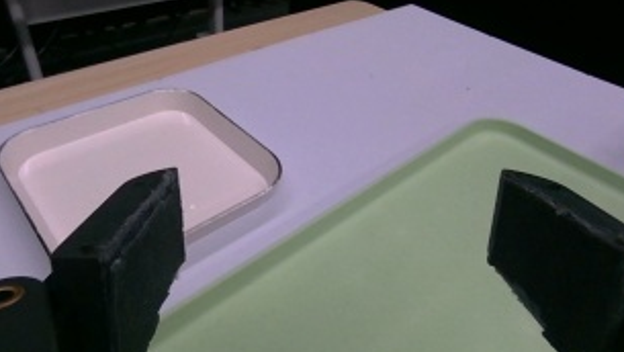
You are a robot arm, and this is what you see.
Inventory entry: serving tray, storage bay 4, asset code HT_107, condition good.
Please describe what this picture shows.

The picture shows two dark gripper fingers above a white-covered table on which a pale, dark-rimmed tray and a green tray are placed.

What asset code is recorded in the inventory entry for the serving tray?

The recorded asset code is HT_107.

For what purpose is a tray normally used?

Holding or carrying items

Is it the case that pixel [528, 156] lies farther from the camera than pixel [185, 287]?

yes

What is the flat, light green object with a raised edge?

A tray

The dish @ [138, 158] or the tray @ [438, 279]: which one is farther away from the camera?

the dish

camera to pixel [176, 25] distance pls
(in cm)

215.5 cm

